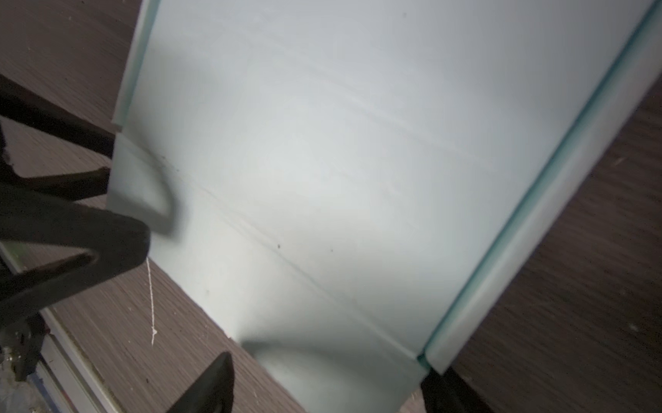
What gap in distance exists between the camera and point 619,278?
0.279 feet

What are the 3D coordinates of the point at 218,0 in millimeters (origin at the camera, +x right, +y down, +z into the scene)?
(-39, -67, 92)

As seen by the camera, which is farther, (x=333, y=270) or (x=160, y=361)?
(x=160, y=361)

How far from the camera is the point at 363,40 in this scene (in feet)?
0.238

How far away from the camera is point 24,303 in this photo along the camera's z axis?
7.6cm

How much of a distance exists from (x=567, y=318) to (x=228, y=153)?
5.13 inches

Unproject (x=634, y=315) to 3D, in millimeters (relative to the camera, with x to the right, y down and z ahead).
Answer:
(99, 33, 83)

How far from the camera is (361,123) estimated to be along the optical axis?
2.75 inches

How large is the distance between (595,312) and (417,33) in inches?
4.06

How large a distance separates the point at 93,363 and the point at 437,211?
0.284 metres

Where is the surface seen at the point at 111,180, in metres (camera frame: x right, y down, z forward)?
(-0.101, -0.011, 0.118)

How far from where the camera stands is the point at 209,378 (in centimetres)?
7.0

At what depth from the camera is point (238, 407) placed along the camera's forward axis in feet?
0.242

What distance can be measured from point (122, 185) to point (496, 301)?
0.163m

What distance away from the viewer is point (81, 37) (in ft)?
0.660

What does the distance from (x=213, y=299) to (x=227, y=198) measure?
0.124 feet

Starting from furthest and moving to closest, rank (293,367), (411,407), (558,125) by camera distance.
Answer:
(411,407)
(293,367)
(558,125)

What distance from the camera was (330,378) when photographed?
81mm

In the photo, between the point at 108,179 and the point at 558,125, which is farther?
the point at 108,179

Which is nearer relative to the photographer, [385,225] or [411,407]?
[385,225]

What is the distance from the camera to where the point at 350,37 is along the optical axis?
7.4 cm

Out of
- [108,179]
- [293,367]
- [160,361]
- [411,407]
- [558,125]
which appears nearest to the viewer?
[558,125]

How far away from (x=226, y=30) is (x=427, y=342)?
0.112 meters
